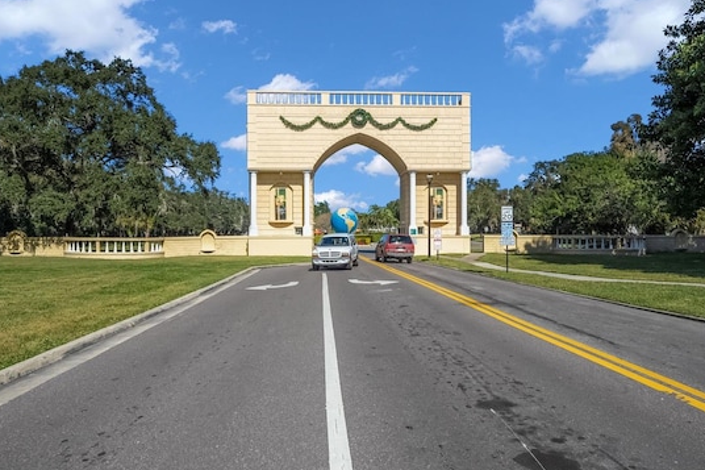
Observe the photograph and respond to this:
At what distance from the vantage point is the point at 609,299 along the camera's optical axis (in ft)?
46.3

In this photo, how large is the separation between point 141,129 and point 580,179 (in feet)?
133

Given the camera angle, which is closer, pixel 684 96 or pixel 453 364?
pixel 453 364

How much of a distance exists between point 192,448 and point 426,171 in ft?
162

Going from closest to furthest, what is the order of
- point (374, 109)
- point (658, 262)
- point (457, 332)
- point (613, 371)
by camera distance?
point (613, 371)
point (457, 332)
point (658, 262)
point (374, 109)

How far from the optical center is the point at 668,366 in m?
6.73

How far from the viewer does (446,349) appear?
7750 millimetres

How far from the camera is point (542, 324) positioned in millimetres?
9970

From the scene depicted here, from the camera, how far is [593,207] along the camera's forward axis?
4657cm

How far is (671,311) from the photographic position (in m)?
11.7

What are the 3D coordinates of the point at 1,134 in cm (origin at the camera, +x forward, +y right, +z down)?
(3995, -2518, -720)

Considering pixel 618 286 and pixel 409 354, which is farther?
pixel 618 286

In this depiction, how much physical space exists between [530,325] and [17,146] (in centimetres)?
4314

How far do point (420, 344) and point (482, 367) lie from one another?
1626 millimetres

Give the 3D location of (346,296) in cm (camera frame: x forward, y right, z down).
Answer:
(1470, -15, 166)

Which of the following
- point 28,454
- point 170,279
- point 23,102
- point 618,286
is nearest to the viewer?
point 28,454

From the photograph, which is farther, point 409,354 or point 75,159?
point 75,159

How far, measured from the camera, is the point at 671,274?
21.3 meters

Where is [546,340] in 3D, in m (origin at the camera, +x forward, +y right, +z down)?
(8.40, 3.01, 1.63)

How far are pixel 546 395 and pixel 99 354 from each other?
606 centimetres

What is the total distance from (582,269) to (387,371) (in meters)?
21.3

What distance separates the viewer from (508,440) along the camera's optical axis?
4252mm

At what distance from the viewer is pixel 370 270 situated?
87.3 ft
